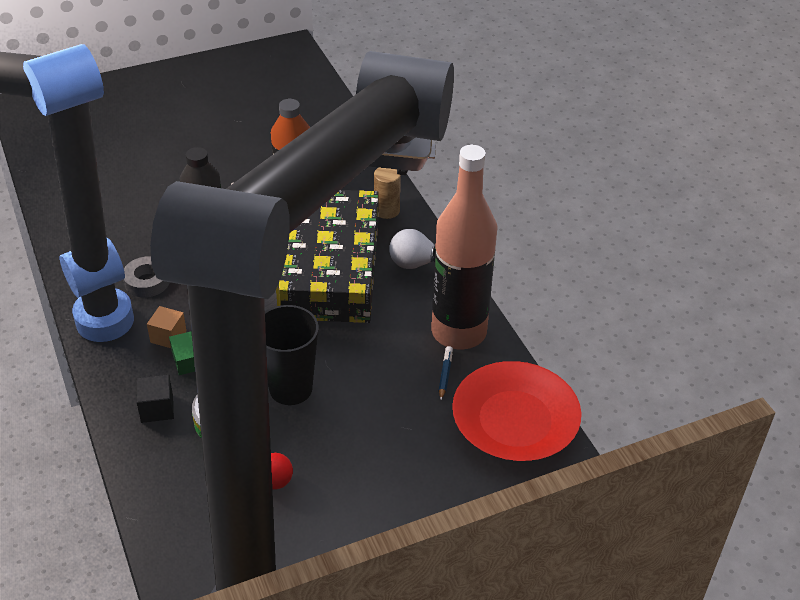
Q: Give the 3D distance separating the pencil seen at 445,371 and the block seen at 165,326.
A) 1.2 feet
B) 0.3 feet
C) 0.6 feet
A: A)
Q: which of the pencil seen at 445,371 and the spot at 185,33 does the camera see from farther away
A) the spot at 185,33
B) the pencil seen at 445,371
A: A)
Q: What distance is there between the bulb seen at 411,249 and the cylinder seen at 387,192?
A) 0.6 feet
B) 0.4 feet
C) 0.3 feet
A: B)
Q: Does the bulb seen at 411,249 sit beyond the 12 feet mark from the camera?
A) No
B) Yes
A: A)
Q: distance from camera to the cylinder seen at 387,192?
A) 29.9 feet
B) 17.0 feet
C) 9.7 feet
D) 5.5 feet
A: D)
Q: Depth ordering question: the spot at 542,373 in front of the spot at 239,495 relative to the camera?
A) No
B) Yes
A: A)
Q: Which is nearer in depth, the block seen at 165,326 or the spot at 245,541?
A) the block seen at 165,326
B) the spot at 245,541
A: B)
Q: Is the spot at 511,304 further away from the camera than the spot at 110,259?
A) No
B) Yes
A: B)
